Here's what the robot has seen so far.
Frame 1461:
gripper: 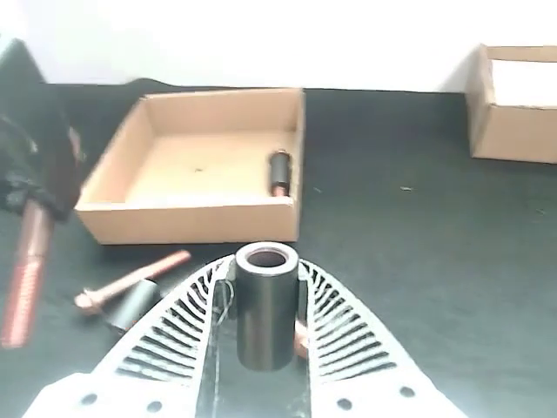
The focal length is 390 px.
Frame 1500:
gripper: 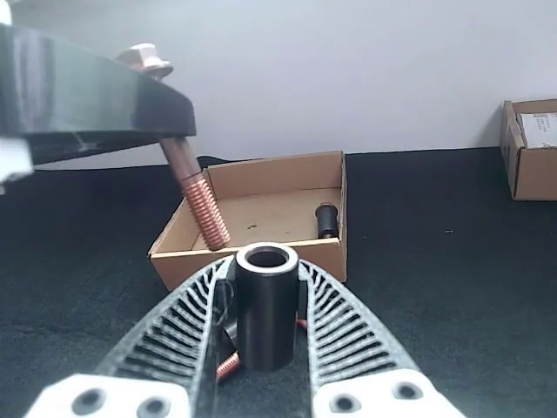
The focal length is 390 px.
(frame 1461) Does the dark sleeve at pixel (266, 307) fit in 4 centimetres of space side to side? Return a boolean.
true
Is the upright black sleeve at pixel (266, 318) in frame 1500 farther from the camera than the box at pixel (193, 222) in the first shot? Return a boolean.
false
